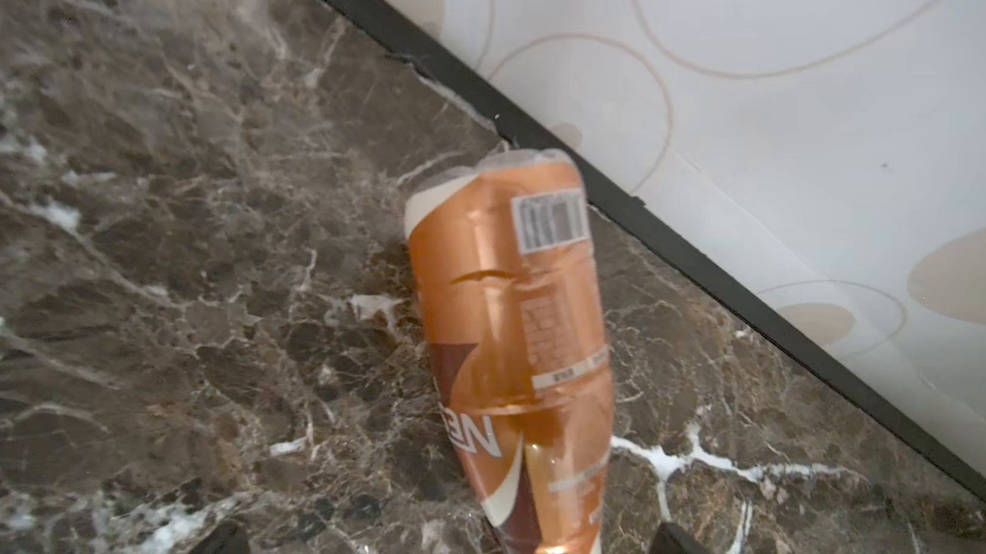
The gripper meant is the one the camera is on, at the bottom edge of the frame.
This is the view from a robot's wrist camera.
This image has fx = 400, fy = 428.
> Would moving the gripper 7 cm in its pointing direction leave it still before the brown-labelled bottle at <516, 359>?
no
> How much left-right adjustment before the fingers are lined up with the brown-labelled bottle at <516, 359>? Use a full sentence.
Seen from the wrist camera, the brown-labelled bottle at <516, 359> is offset from the fingertips by 21 mm to the right.
